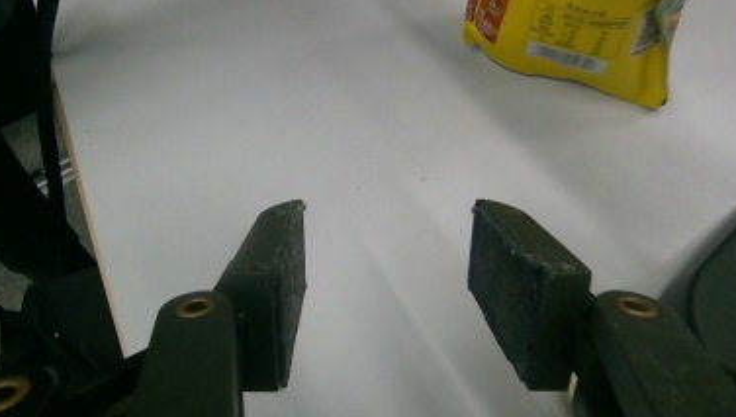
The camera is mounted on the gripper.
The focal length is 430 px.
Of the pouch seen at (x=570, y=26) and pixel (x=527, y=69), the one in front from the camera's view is the pouch seen at (x=570, y=26).
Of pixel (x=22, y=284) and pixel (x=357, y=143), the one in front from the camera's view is pixel (x=357, y=143).
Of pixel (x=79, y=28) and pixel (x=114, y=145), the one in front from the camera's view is pixel (x=114, y=145).
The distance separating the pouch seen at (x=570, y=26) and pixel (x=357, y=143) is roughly 10.1 centimeters.
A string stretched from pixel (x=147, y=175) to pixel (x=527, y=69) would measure 19.6 centimeters.
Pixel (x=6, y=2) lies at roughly 21.1 centimeters from the camera.
